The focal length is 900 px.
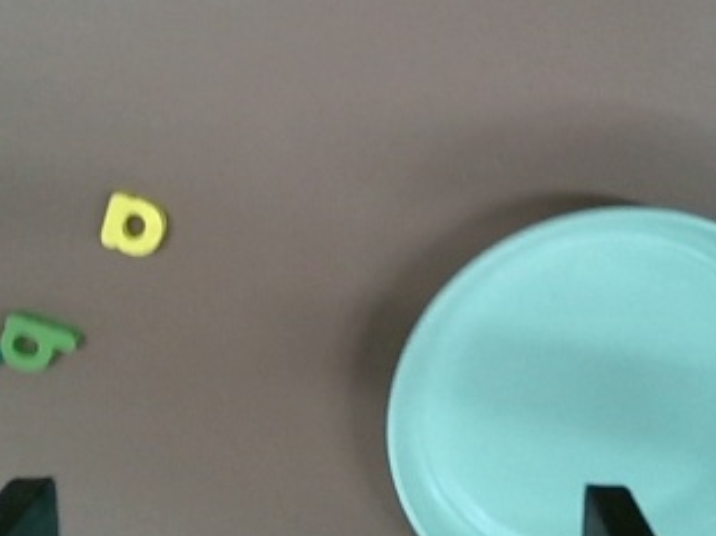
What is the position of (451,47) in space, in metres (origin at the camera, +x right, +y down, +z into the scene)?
(0.039, -0.093, 0.367)

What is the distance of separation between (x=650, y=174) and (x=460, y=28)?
0.104 metres

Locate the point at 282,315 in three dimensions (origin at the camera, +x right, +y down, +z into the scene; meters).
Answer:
(-0.033, 0.020, 0.408)

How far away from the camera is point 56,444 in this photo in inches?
17.06

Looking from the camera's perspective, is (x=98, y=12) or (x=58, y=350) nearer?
(x=98, y=12)

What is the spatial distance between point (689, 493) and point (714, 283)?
0.104 meters

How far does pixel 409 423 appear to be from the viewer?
403 mm

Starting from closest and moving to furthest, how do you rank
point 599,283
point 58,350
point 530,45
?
1. point 530,45
2. point 599,283
3. point 58,350

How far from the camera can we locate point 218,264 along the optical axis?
402mm

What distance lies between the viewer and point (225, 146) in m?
0.385

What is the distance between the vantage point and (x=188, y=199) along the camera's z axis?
1.289 feet

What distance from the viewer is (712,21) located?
36.0cm

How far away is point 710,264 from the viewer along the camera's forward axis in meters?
0.381

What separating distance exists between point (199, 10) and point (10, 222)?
0.128m

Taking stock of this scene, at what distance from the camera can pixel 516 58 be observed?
1.207ft

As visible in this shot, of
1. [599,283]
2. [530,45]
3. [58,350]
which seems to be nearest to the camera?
[530,45]

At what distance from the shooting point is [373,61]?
1.216 feet

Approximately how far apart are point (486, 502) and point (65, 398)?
0.658 ft

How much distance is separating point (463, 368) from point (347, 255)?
0.072 m

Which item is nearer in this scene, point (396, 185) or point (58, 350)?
point (396, 185)

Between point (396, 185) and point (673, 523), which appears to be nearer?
point (396, 185)

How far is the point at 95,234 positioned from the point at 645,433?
264 millimetres

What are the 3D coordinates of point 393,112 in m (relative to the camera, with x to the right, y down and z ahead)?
(0.015, -0.067, 0.377)
